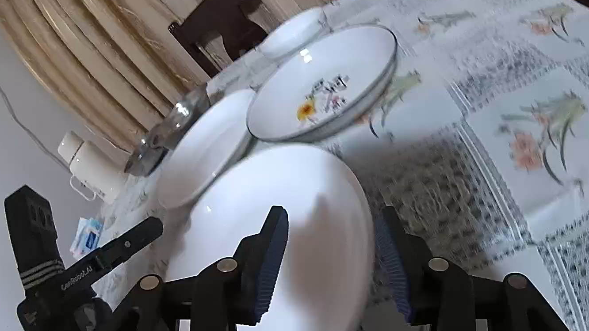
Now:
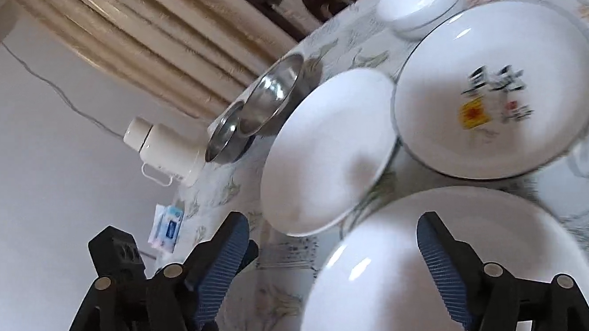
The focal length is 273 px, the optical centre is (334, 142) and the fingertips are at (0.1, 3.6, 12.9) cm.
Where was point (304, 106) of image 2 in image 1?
[202, 122]
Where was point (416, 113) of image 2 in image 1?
[266, 113]
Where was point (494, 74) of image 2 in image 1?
[328, 82]
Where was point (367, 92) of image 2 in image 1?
[244, 107]
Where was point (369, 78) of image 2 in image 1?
[246, 95]
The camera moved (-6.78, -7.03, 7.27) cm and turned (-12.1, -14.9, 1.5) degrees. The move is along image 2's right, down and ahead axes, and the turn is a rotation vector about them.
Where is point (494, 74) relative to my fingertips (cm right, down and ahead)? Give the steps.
Same point in image 1: (328, 82)
Lens distortion: too large to triangulate
Depth ≈ 19.6 cm
Right of the camera ≈ 13.4 cm
Down from the camera ≈ -5.7 cm
Offset = (right, down, depth) - fingertips = (13.4, -5.7, 19.6) - (0.1, 3.6, 12.9) = (13.3, -9.3, 6.7) cm
Would closing now pinch that exact spot? no
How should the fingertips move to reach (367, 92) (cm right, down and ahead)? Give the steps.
Same point in image 1: (244, 107)
Lens distortion: too large to triangulate
Depth ≈ 29.7 cm
Right of the camera = (x - centre x) * depth / focal length = (367 - 334) * 29.7 / 273 = 3.6 cm
Down from the camera = (y - centre y) * depth / focal length = (92 - 142) * 29.7 / 273 = -5.4 cm
Offset = (right, down, depth) - fingertips = (3.6, -5.4, 29.7) - (0.1, 3.6, 12.9) = (3.5, -9.0, 16.8) cm
Would closing now pinch that exact spot? no
